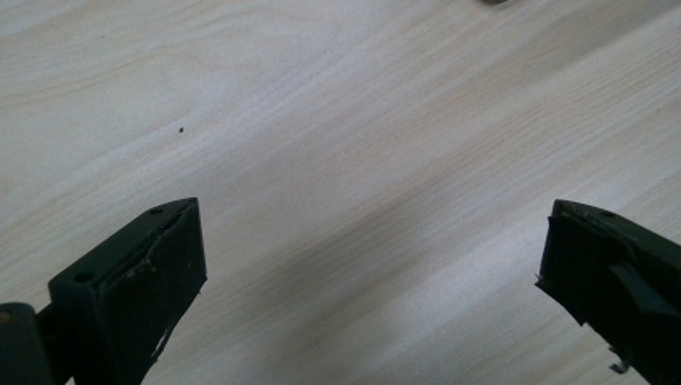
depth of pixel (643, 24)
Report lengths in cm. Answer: 16.2 cm
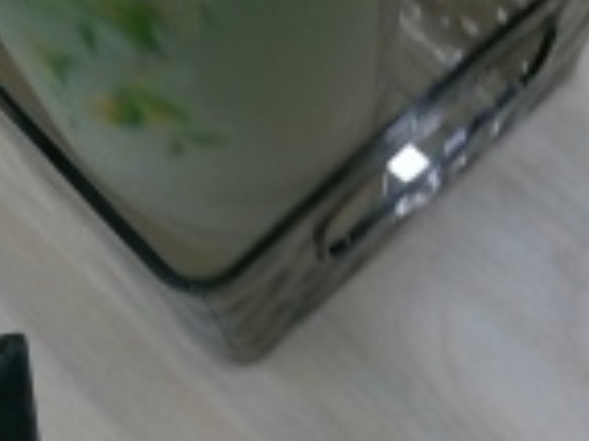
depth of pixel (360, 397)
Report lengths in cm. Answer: 25.1 cm
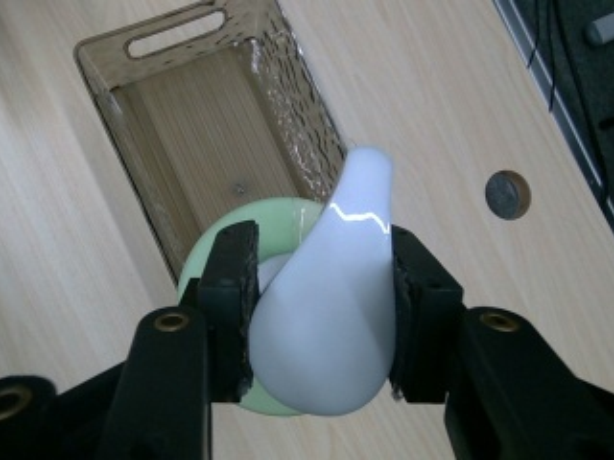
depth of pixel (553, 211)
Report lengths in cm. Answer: 43.1 cm
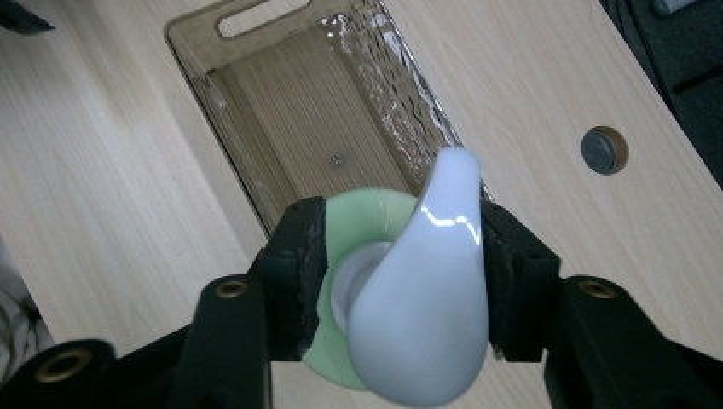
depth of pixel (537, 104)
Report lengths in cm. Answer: 36.1 cm
